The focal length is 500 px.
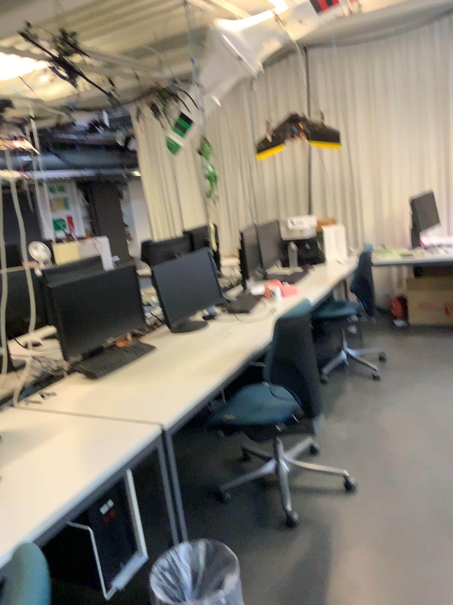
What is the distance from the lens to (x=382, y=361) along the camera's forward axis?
13.4 feet

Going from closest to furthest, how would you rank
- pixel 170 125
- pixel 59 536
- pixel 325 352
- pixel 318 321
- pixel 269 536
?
1. pixel 59 536
2. pixel 269 536
3. pixel 170 125
4. pixel 318 321
5. pixel 325 352

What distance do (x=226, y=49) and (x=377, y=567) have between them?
3.37 metres

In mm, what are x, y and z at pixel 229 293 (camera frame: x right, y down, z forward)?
(11, -56, 3654)

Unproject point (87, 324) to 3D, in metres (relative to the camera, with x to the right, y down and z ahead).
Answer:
(-0.69, 0.11, 2.47)

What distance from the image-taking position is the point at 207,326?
311 centimetres

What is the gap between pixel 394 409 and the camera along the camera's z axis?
3305mm

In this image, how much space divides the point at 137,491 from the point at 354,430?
155cm

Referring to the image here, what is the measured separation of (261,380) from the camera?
108 inches

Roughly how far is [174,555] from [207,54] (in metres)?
3.27

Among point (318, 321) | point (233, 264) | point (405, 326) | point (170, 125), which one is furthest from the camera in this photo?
point (405, 326)

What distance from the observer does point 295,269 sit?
174 inches

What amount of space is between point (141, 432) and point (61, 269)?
1.11 metres

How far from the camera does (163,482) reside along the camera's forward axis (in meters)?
1.90

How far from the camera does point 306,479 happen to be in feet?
8.66

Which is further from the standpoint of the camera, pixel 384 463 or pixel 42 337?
pixel 384 463

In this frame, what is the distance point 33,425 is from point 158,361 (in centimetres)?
75

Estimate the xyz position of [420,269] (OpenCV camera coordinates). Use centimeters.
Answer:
(182, -29, 474)

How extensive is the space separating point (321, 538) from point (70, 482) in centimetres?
121

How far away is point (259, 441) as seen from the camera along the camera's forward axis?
2758 mm

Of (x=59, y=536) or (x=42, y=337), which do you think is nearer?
(x=59, y=536)

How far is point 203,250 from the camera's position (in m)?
3.35

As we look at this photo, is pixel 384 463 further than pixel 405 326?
No
